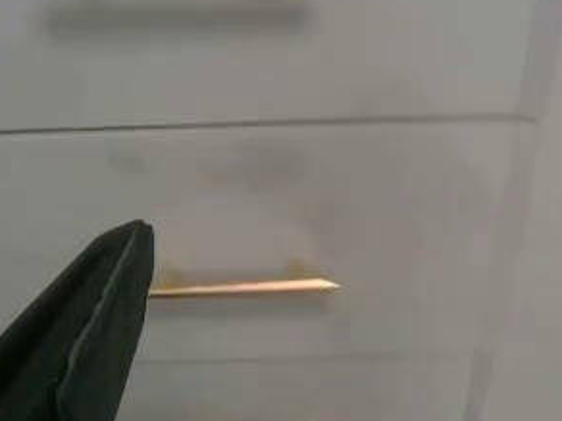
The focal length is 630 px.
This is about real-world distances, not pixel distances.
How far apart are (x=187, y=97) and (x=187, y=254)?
128 millimetres

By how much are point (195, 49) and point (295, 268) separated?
181 mm

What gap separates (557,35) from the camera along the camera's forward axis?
0.353m

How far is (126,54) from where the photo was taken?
368mm

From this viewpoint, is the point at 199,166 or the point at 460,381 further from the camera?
the point at 460,381

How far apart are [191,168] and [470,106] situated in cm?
18.0

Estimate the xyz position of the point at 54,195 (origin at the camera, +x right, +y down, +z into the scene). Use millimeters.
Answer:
(-146, -9, 432)

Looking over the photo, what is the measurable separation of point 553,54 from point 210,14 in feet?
0.643

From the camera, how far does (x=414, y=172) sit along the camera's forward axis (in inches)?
16.38

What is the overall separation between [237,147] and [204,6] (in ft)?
0.295

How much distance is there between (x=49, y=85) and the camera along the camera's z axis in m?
0.381

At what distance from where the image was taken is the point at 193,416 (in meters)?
0.604

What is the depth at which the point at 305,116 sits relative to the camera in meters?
0.390

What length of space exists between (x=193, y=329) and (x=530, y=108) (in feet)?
1.011

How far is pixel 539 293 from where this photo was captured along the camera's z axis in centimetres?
49.2

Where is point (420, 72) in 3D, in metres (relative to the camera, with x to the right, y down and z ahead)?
(0.082, -0.081, 0.370)

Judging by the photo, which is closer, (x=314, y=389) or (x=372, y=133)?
(x=372, y=133)

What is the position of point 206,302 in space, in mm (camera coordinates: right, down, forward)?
(-56, 73, 498)

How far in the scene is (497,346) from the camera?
53.5cm

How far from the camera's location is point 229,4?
1.139ft

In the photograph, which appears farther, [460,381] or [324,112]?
[460,381]
